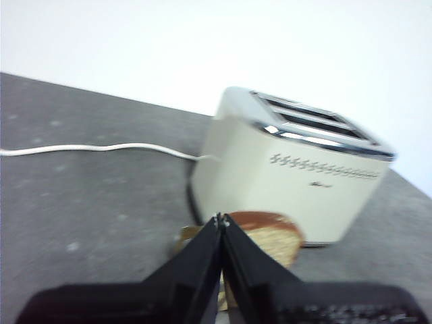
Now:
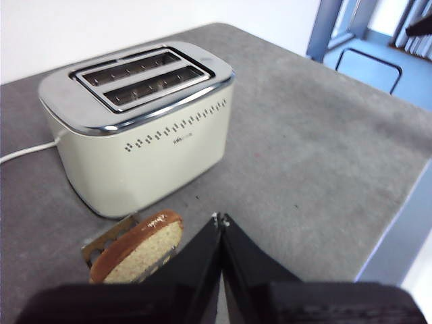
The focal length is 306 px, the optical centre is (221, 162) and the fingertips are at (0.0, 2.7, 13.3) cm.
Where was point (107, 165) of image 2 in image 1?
[245, 166]
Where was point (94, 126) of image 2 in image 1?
[259, 122]
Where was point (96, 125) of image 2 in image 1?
[261, 121]
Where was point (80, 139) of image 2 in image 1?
[241, 129]
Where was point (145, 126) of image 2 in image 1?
[299, 147]
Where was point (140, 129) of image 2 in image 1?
[294, 147]
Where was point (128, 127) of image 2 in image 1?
[285, 139]
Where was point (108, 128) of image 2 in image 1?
[269, 129]
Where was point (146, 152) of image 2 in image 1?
[284, 174]
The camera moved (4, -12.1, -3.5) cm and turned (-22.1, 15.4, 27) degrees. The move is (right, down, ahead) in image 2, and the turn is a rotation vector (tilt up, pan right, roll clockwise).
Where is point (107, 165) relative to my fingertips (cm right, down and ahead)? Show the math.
Same point in image 1: (245, 166)
Lens distortion: small
Corrected for the turn = (245, 166) rotated by (22.1, -15.4, -27) degrees = (132, 53)
Disparity in y = 53 − 165 = -112 px
Pixels from centre = 53 − 162 = -109 px
Depth = (focal length × move down − pixels from centre × move ahead) / disparity = (306 × (-12.1) − (-109) × (-3.5)) / (-112) = (-3702.6 − 381.5) / (-112) = -4084.1 / (-112) = 36.5 cm
Right of the camera ≈ -13.4 cm
Down from the camera ≈ 0.4 cm
Offset = (right, down, depth) − fingertips = (-13.4, 0.4, 36.5) − (0.0, 2.7, 13.3) = (-13.4, -2.3, 23.2) cm
If I closed now, would that point be between the fingertips? no
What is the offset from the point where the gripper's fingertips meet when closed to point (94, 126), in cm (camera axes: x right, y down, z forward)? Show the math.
Same point in image 1: (259, 122)
Lens distortion: small
Corrected for the turn = (259, 122) rotated by (22.1, -15.4, -27) degrees = (121, -4)
Disparity in y = -4 − 126 = -130 px
Pixels from centre = -4 − 162 = -166 px
Depth = (focal length × move down − pixels from centre × move ahead) / disparity = (306 × (-12.1) − (-166) × (-3.5)) / (-130) = (-3702.6 − 581) / (-130) = -4283.6 / (-130) = 33.0 cm
Right of the camera ≈ -13.5 cm
Down from the camera ≈ -3.8 cm
Offset = (right, down, depth) − fingertips = (-13.5, -3.8, 33.0) − (0.0, 2.7, 13.3) = (-13.5, -6.5, 19.7) cm
If I closed now, would that point be between the fingertips? no
